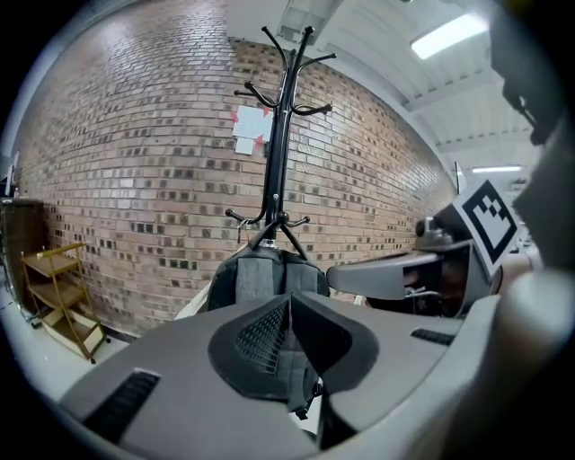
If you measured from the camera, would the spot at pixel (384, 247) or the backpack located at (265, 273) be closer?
backpack located at (265, 273)

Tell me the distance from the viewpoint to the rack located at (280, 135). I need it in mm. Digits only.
319

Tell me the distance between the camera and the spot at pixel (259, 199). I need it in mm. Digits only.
702

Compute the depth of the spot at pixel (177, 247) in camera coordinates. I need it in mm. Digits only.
585

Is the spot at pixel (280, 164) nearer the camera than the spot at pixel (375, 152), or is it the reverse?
spot at pixel (280, 164)

